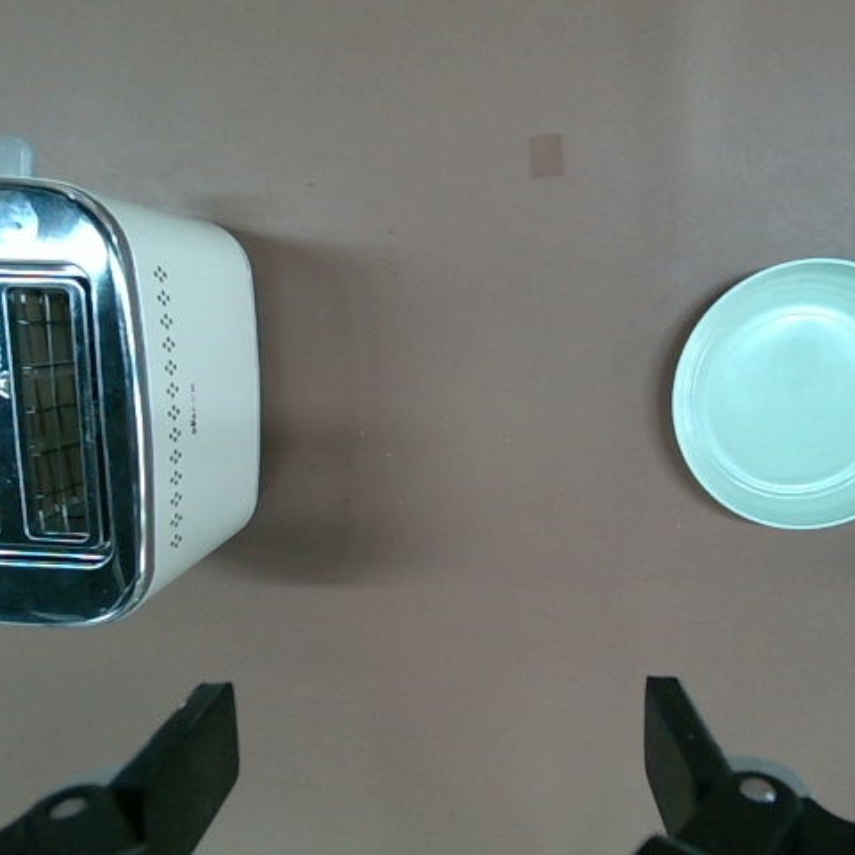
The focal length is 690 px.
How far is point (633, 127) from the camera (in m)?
0.497
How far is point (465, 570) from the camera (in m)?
0.564
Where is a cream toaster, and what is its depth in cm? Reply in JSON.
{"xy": [82, 401], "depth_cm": 37.1}
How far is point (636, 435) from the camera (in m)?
0.537
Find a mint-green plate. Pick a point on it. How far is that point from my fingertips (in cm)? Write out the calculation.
Where the fingertips would meet: at (445, 696), depth ≈ 16.4 cm
Mint-green plate: at (813, 392), depth ≈ 51.5 cm
Forward = object depth − fingertip depth = 51.5 − 16.4 = 35.1 cm
Right of the fingertips ≈ 25.4 cm
Down from the fingertips ≈ -9.4 cm
Straight-line distance = √(forward² + right² + down²) = √(35.1² + 25.4² + (-9.4)²) = 44.3 cm
